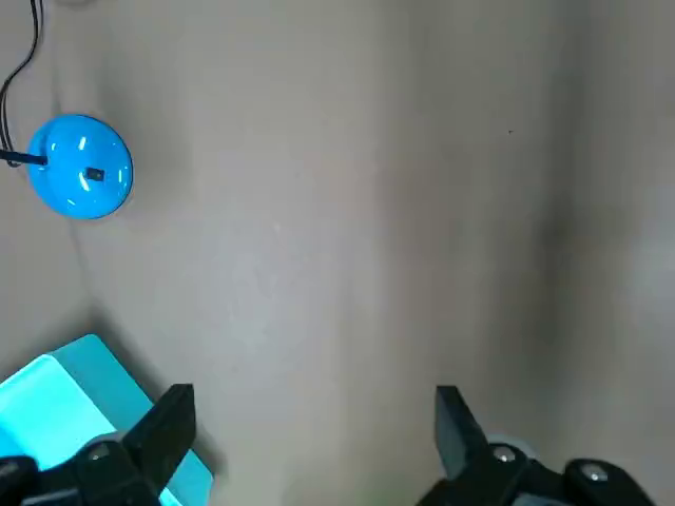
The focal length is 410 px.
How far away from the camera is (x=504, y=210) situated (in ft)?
1.907

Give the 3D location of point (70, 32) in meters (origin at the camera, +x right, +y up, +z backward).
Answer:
(-0.355, 0.300, -0.536)

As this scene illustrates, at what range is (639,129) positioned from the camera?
1.842 ft

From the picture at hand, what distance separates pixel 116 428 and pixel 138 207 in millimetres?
301

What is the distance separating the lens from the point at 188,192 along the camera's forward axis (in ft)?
1.885

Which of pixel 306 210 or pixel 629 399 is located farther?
pixel 629 399

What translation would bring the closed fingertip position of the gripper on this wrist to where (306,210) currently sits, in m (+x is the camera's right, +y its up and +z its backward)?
(-0.038, 0.119, -0.424)

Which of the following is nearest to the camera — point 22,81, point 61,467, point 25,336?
point 61,467

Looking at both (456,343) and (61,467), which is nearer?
(61,467)

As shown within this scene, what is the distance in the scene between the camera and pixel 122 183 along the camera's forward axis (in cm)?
55.9

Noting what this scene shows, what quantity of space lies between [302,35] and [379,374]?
0.494 metres

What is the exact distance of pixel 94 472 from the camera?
8.9cm

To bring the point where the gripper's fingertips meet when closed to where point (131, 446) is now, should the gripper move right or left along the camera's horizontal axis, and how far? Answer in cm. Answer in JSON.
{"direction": "left", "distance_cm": 4.6}

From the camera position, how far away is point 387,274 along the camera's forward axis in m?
0.597

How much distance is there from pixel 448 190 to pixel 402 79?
0.163m

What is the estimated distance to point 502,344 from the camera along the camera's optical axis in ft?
2.025

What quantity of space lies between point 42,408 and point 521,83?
851 millimetres

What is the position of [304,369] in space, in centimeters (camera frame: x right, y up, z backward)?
(-5.3, -16.9, -62.3)

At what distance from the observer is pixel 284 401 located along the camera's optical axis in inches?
24.91

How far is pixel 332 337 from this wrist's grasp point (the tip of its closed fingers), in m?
0.463

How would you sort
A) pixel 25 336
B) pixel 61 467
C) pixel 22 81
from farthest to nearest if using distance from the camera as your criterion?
pixel 25 336 > pixel 22 81 > pixel 61 467

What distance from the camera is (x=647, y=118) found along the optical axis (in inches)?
22.01

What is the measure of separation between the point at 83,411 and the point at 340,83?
0.622 meters

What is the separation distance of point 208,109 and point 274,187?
5.40 inches

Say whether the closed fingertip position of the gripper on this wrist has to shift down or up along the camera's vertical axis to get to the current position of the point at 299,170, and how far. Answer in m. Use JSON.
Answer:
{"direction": "up", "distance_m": 0.174}

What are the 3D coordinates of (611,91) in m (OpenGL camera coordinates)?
(0.371, 0.229, -0.553)

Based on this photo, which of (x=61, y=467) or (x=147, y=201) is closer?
(x=61, y=467)
